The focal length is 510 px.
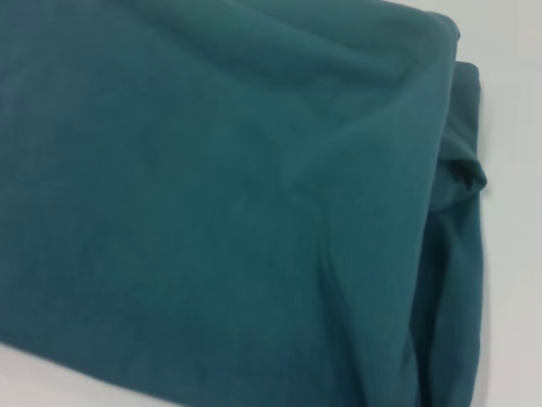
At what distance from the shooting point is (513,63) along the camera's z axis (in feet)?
1.233

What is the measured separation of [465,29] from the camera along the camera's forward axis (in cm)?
39.2

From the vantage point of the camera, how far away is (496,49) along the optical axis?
382 mm

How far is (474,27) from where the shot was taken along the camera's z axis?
1.292ft

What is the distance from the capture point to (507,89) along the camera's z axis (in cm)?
35.8

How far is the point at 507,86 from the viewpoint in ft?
1.182
